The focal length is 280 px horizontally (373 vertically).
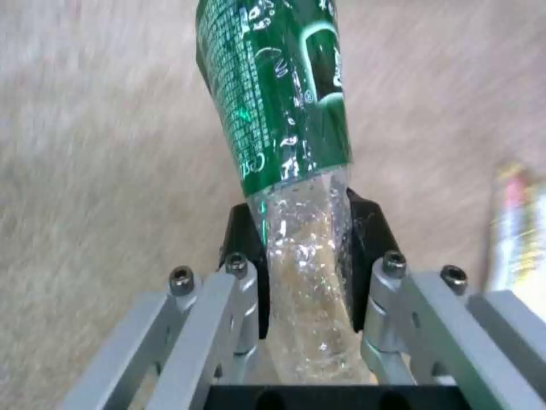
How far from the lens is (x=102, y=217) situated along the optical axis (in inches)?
8.59

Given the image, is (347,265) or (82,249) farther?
(82,249)

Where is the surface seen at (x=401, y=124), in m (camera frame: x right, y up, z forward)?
(0.151, 0.072, 0.323)

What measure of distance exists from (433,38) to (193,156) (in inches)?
13.55

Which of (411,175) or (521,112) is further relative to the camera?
(521,112)

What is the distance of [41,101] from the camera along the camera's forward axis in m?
0.225

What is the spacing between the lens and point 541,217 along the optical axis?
13.35 inches

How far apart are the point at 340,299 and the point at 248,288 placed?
1.46 inches

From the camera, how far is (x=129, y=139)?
0.778 ft

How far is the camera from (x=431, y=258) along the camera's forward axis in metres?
0.291

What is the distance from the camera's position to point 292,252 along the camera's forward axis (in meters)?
0.102

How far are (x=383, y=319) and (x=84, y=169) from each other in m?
0.235

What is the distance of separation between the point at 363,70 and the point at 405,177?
0.348 ft

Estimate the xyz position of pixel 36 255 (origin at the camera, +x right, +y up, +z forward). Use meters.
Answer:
(-0.173, -0.027, 0.201)

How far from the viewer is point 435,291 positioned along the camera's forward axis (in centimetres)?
7.4

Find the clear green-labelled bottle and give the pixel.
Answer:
(284, 113)

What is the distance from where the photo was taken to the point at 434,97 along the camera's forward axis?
0.349 metres

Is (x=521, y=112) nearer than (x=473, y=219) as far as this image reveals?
No
